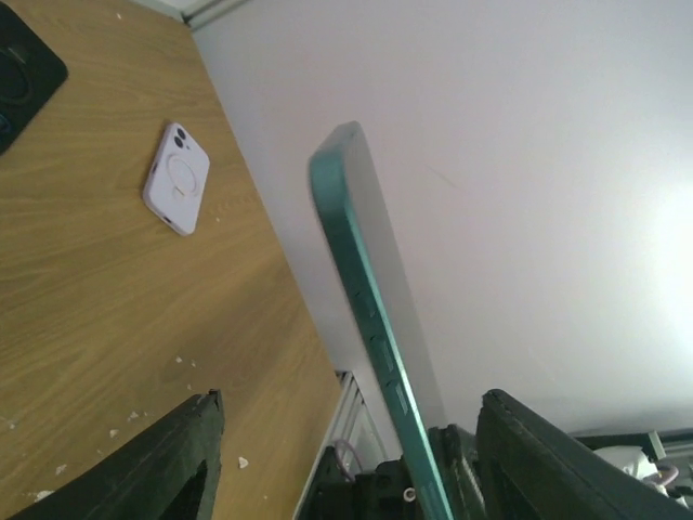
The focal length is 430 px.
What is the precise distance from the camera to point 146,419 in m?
0.390

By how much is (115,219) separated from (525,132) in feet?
1.987

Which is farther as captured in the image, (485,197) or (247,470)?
(485,197)

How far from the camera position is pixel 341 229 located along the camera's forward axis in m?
0.089

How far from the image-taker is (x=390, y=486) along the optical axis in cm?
55.0

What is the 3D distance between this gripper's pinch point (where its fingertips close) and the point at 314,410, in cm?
64.1

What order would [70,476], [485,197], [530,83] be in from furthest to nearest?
[485,197] > [530,83] > [70,476]

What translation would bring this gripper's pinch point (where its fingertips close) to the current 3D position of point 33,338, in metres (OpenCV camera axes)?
(-0.236, 0.022, 0.222)

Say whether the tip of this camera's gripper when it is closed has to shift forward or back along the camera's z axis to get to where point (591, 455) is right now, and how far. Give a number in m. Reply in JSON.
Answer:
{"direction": "back", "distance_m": 0.032}

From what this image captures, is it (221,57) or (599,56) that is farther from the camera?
(221,57)

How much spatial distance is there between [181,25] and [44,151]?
0.407 m

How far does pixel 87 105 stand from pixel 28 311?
233 mm

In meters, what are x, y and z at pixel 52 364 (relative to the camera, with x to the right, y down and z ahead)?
(-0.226, 0.077, 0.325)

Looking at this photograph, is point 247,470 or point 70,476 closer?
point 70,476

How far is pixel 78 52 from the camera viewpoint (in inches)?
17.60

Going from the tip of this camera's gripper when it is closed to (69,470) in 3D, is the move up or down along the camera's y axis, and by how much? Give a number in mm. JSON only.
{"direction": "down", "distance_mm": 120}

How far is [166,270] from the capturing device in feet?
1.557

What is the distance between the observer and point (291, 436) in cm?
61.2

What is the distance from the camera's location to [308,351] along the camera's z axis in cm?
74.2

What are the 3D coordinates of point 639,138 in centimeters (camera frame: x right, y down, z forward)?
(45.1, -19.4, 64.4)

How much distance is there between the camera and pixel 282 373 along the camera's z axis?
639 mm

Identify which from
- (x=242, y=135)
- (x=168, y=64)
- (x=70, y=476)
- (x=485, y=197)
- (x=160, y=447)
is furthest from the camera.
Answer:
(x=242, y=135)

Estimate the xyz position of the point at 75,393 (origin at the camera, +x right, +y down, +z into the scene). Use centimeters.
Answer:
(-21.4, 10.3, 33.4)

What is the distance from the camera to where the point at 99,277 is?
1.273 ft

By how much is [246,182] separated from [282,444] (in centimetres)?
41.7

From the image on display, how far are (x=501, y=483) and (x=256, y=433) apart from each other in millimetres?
501

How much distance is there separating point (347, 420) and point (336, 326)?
0.595 ft
